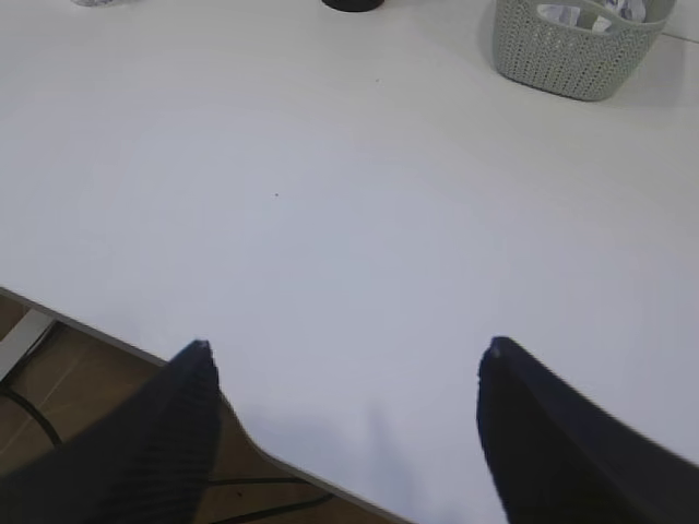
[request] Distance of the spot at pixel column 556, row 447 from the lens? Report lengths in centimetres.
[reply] The camera is separated from the spot at pixel column 556, row 447 by 8.1cm.
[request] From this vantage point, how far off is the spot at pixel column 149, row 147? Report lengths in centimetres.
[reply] The spot at pixel column 149, row 147 lies at roughly 46.3cm from the camera.
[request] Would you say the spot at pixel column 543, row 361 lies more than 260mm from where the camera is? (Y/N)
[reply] Y
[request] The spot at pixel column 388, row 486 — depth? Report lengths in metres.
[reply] Measured from the camera, the spot at pixel column 388, row 486 is 0.305m away.
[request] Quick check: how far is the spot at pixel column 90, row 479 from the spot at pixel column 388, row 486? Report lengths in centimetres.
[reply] The direct distance between the spot at pixel column 90, row 479 and the spot at pixel column 388, row 486 works out to 26.6cm.
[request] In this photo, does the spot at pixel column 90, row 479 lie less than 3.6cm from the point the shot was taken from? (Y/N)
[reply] N
